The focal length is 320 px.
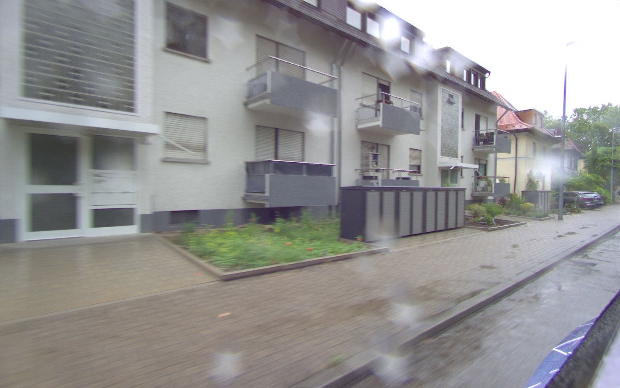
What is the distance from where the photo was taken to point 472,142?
20.2m

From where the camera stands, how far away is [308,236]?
809cm

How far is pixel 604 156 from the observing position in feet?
125

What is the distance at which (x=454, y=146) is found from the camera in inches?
688

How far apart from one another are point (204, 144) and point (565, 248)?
32.3 ft

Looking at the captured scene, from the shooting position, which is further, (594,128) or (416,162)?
(594,128)

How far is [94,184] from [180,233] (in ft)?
7.15

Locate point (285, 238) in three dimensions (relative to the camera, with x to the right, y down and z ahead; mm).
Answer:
(-491, 1105, 7660)

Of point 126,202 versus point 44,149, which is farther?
point 126,202

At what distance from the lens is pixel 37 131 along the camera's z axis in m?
6.37

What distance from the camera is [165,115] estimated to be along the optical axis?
337 inches

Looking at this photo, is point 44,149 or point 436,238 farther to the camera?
point 436,238

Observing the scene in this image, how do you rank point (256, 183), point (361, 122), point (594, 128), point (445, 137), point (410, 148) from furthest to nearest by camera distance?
1. point (594, 128)
2. point (445, 137)
3. point (410, 148)
4. point (361, 122)
5. point (256, 183)

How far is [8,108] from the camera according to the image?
540 cm

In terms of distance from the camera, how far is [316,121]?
468 inches

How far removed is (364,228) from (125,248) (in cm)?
563

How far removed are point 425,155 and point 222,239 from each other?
13.1 m

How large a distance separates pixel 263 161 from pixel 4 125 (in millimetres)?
5529

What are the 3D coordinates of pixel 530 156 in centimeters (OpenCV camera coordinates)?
(1912, -280, 2732)

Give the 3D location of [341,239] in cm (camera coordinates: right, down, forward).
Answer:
(89, 118, 799)

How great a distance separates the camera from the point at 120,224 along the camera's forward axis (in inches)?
289

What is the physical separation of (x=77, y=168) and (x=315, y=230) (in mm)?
5568

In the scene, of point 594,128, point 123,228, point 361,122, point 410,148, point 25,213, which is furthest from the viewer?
point 594,128
